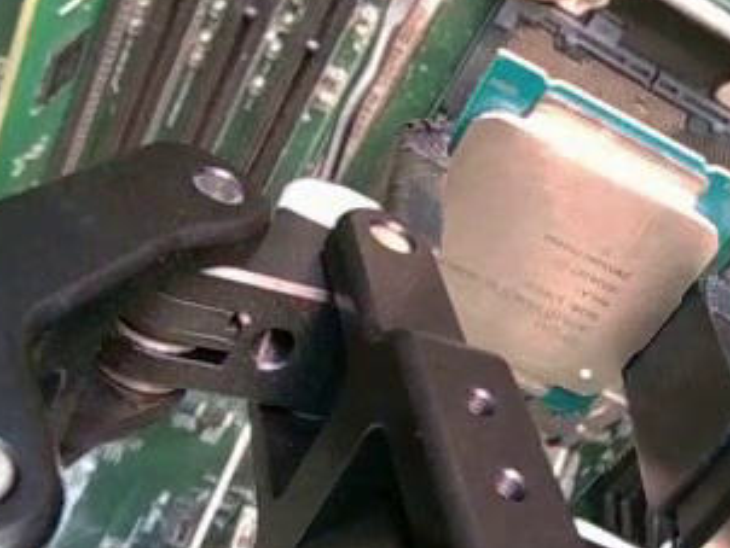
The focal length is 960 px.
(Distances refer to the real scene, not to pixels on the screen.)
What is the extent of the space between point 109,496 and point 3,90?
120 millimetres

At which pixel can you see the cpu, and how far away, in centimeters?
(578, 269), 14.5 centimeters

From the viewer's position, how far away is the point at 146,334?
104 mm

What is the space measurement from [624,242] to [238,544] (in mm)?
116

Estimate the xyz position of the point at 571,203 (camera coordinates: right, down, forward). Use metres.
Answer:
(0.031, -0.010, 0.139)

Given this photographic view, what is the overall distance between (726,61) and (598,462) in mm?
89

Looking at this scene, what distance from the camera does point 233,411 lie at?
0.656 feet

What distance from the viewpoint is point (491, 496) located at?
74mm

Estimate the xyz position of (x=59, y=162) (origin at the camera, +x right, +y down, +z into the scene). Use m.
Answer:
(-0.050, -0.018, 0.164)

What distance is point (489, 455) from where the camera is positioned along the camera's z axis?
78 mm

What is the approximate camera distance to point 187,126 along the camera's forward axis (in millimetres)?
159

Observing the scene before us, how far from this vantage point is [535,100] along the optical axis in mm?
138

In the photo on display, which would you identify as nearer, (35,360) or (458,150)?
(35,360)

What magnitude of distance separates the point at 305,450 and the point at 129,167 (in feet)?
0.12

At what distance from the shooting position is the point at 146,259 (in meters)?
0.09

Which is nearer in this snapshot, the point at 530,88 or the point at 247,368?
the point at 247,368

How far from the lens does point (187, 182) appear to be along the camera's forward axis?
10.7 cm

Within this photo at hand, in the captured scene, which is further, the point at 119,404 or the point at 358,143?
the point at 358,143
